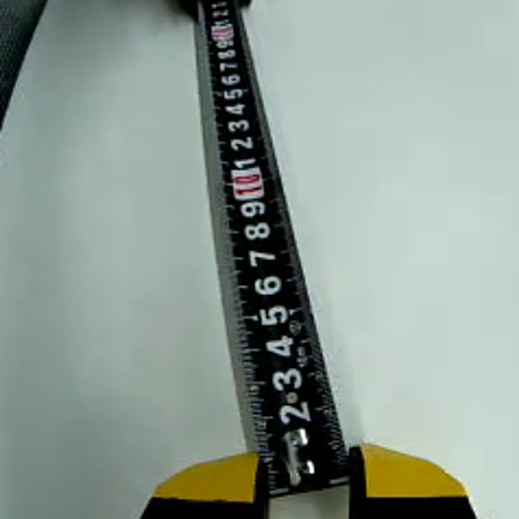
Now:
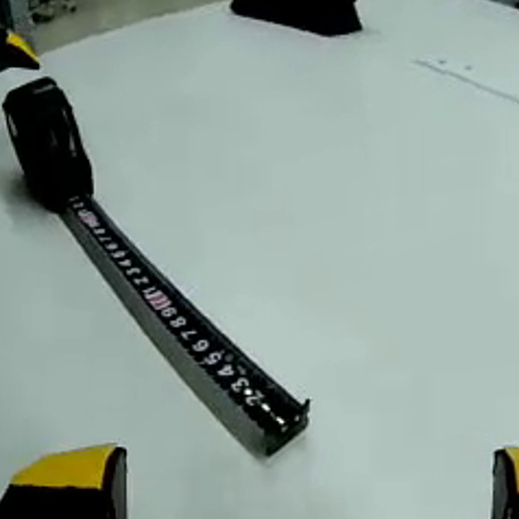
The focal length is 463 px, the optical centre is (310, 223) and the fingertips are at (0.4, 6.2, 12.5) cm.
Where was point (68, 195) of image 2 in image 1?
out of view
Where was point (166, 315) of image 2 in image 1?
[243, 197]
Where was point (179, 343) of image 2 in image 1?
[233, 242]
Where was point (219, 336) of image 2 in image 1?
[290, 253]
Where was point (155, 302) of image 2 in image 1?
[240, 177]
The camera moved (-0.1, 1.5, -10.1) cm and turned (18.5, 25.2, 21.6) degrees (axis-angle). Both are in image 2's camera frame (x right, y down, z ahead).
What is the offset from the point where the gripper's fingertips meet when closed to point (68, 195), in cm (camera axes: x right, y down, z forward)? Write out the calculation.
Same point in image 1: out of view, so can't triangulate
Depth by eye ≈ 30.1 cm
Right of the camera ≈ -17.4 cm
Down from the camera ≈ -2.1 cm
From the fingertips = (right, down, depth) - fingertips = (-17.4, -2.1, 30.1) - (0.4, 6.2, 12.5) = (-17.8, -8.3, 17.6) cm
Between the fingers? no
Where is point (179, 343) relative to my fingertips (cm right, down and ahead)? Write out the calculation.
Same point in image 1: (233, 242)
Lens distortion: small
Without the rotation = (233, 242) rotated by (-18.5, -25.2, -21.6) degrees = (26, 501)
Shift in y = 501 - 343 = 158 px
Pixels from centre = 501 - 223 = 278 px
Depth = (focal length * move down - pixels from centre * move ahead) / shift = (463 * 1.5 - 278 * (-10.1)) / 158 = (694.5 - (-2807.8)) / 158 = 3502.3 / 158 = 22.2 cm
Right of the camera ≈ -6.6 cm
Down from the camera ≈ 6.0 cm
From the fingertips = (right, down, depth) - fingertips = (-6.6, 6.0, 22.2) - (0.4, 6.2, 12.5) = (-7.0, -0.2, 9.7) cm
Between the fingers? no
